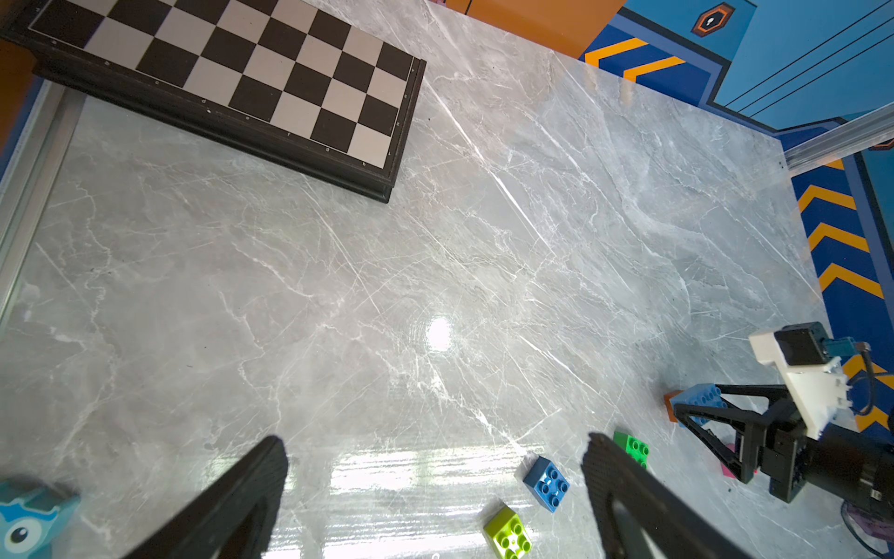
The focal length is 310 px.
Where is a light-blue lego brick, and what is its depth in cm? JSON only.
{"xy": [547, 484], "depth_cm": 31.3}
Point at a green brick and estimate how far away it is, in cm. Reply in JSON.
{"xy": [640, 447], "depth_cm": 36.0}
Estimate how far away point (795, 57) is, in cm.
50.4
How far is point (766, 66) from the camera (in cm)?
52.0
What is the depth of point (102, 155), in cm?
27.0
